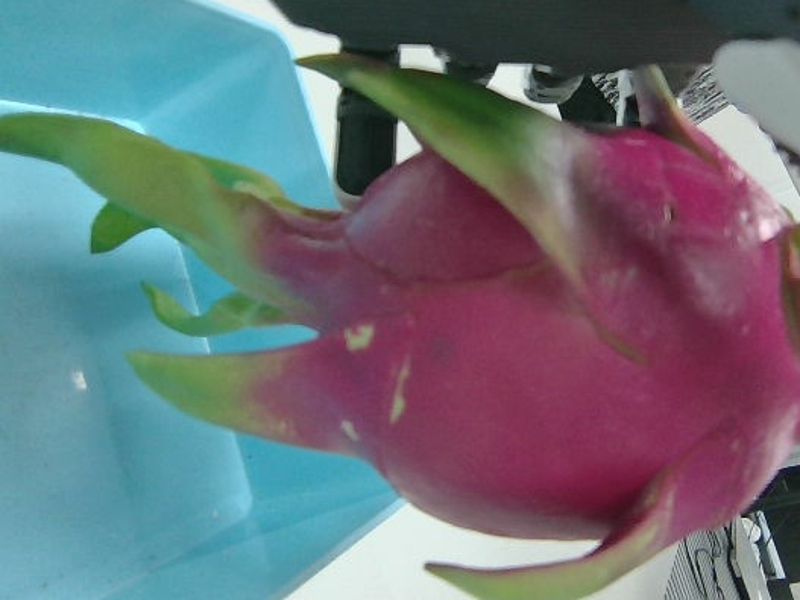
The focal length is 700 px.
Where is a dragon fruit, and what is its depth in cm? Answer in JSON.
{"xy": [562, 357], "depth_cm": 10.6}
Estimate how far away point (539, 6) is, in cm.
9.4
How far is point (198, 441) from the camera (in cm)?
35.4
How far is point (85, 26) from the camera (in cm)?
29.9
